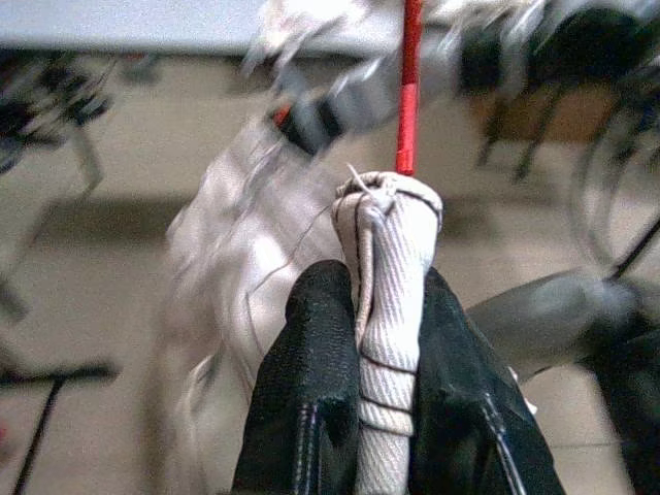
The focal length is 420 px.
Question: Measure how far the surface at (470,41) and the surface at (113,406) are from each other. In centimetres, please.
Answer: approximately 96.4 centimetres

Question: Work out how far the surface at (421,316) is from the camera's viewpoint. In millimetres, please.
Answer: approximately 67 millimetres

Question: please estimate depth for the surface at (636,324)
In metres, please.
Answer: approximately 0.345 metres

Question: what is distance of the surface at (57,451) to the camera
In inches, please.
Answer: approximately 33.7 inches

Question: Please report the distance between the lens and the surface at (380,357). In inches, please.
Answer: approximately 2.5 inches

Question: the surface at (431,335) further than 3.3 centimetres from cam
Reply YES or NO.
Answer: YES

